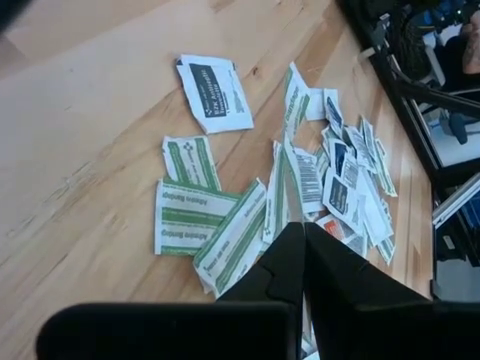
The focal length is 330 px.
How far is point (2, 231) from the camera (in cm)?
11.6
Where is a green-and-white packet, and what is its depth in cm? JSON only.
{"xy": [193, 206], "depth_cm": 18.2}
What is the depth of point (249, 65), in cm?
26.5
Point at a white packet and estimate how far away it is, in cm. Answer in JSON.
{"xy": [213, 88], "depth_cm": 21.9}
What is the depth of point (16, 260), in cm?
11.6
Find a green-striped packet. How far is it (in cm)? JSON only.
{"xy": [190, 168], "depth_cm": 19.0}
